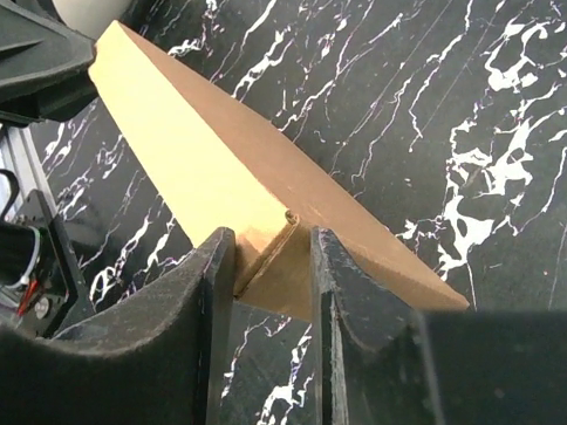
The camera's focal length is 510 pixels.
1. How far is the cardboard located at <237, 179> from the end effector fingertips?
The gap is 2.6 cm.
